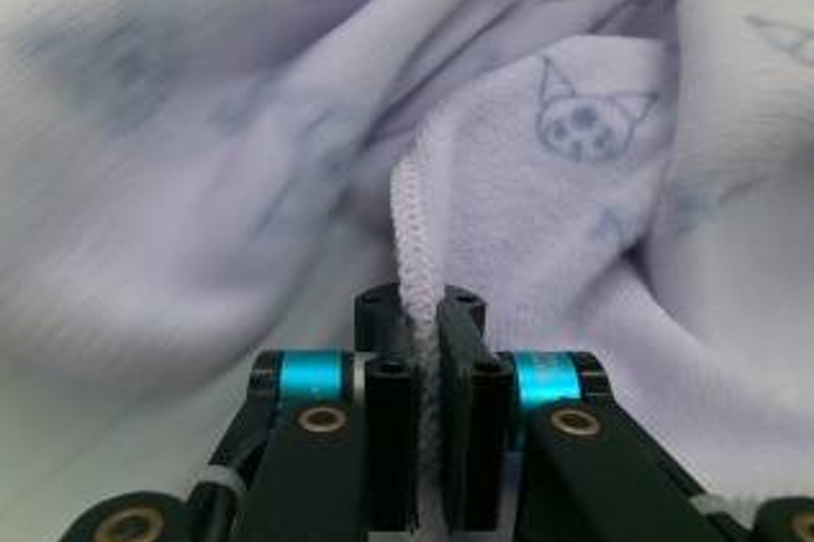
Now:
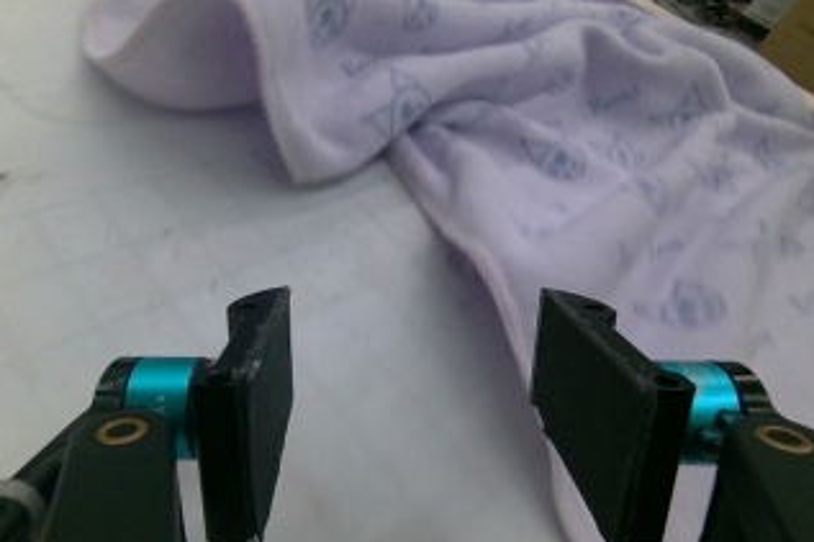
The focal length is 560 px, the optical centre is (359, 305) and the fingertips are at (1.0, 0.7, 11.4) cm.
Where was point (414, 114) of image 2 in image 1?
[345, 160]
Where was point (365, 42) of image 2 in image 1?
[244, 53]
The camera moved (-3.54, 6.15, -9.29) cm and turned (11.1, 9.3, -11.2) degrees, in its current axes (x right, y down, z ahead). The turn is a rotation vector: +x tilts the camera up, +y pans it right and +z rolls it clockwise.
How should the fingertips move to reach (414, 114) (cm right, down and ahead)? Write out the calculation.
Match in image 1: (345, 160)
Lens distortion: small
With the camera's turn undone = (345, 160) rotated by (-11.1, -9.3, 11.2) degrees = (273, 261)
Disparity in y = 261 - 114 = 147 px
Pixels from centre = 261 - 305 = -44 px
Depth = (focal length * move down - pixels from centre * move ahead) / disparity = (560 * 6.15 - (-44) * (-9.29)) / 147 = (3444 - 408.76) / 147 = 3035.24 / 147 = 20.6 cm
Right of the camera = (x - centre x) * depth / focal length = (414 - 359) * 20.6 / 560 = 2.0 cm
Down from the camera = (y - centre y) * depth / focal length = (114 - 305) * 20.6 / 560 = -7.0 cm
Offset = (right, down, depth) - fingertips = (2.0, -7.0, 20.6) - (1.0, 0.7, 11.4) = (1.0, -7.7, 9.2) cm
If I closed now, would that point be between the fingertips? no
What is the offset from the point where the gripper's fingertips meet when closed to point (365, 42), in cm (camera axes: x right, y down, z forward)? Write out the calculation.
Match in image 1: (244, 53)
Lens distortion: small
With the camera's turn undone = (244, 53) rotated by (-11.1, -9.3, 11.2) degrees = (198, 142)
Disparity in x = 198 - 365 = -167 px
Pixels from centre = 198 - 359 = -161 px
Depth = (focal length * move right - pixels from centre * move ahead) / disparity = (560 * (-3.54) - (-161) * (-9.29)) / (-167) = (-1982.4 - 1495.69) / (-167) = -3478.09 / (-167) = 20.8 cm
Right of the camera = (x - centre x) * depth / focal length = (365 - 359) * 20.8 / 560 = 0.2 cm
Down from the camera = (y - centre y) * depth / focal length = (42 - 305) * 20.8 / 560 = -9.8 cm
Offset = (right, down, depth) - fingertips = (0.2, -9.8, 20.8) - (1.0, 0.7, 11.4) = (-0.8, -10.5, 9.4) cm
If I closed now, would that point be between the fingertips? no
